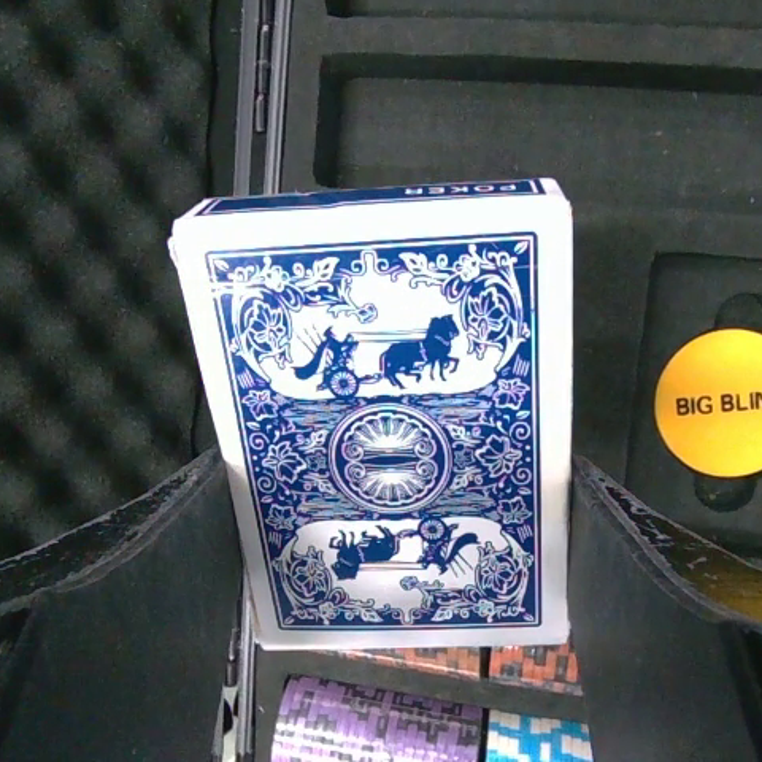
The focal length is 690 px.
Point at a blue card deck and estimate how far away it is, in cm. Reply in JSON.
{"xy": [380, 397], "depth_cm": 11.8}
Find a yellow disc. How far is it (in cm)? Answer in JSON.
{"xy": [731, 402], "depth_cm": 21.9}
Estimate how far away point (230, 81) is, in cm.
21.8
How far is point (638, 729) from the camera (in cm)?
8.6
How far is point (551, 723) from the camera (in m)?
0.223
